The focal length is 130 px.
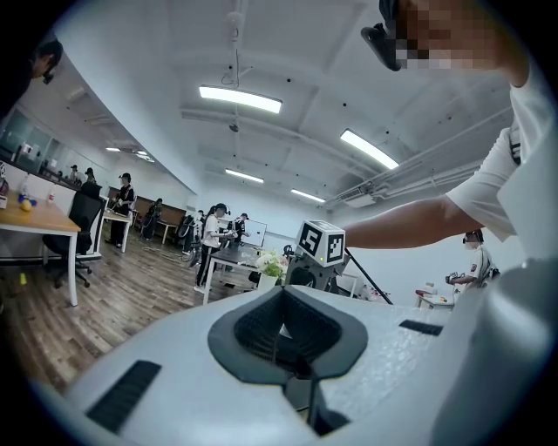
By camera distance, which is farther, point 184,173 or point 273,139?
point 184,173

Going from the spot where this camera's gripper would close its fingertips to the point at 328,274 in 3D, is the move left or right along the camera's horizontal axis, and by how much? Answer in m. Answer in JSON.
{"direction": "right", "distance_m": 0.087}

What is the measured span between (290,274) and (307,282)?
45mm

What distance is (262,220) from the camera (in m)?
5.310

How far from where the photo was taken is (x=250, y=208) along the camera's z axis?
5.253m

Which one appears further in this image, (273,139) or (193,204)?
(193,204)

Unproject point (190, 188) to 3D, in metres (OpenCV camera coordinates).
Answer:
(-3.247, -1.199, 4.152)

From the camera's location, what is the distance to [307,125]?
2506mm

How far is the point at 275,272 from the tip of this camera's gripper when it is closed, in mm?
485

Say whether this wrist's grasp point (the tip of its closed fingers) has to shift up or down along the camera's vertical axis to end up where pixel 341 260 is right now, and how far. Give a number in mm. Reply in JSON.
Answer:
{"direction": "down", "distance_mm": 25}

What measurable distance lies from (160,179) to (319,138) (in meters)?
6.376

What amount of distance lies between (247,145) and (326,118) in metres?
2.301

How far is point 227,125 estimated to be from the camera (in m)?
2.693

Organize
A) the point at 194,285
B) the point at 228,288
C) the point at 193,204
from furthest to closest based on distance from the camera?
the point at 193,204 → the point at 228,288 → the point at 194,285

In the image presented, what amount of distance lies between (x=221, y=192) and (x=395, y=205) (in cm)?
602.2

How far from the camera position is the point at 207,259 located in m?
1.973

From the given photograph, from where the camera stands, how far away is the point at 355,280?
2.829m

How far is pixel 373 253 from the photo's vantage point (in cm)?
329.6

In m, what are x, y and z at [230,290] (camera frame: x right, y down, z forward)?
(-0.971, 1.351, 2.313)

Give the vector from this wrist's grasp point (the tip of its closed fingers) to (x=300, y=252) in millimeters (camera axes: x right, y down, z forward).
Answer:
(38, 17, 185)

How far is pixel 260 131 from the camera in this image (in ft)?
8.835

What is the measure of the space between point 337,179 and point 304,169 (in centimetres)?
116.4

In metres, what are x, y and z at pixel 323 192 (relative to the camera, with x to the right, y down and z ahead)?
(1.701, -1.159, 4.936)

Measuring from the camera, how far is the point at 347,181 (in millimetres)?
3979

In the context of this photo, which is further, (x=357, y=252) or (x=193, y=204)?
(x=193, y=204)

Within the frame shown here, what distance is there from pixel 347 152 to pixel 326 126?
883mm

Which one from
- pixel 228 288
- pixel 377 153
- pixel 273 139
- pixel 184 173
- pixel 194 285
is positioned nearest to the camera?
pixel 377 153
